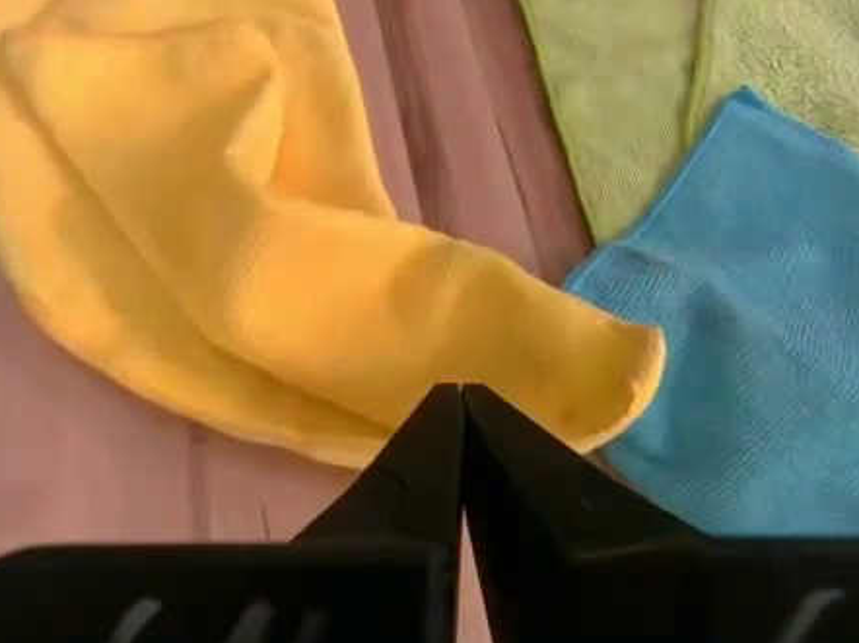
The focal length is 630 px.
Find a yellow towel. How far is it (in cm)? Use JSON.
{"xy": [214, 263], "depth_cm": 20.2}
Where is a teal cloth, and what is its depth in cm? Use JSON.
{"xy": [815, 430], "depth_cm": 22.3}
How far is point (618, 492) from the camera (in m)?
0.067
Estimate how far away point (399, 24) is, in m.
0.310
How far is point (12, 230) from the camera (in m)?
0.217
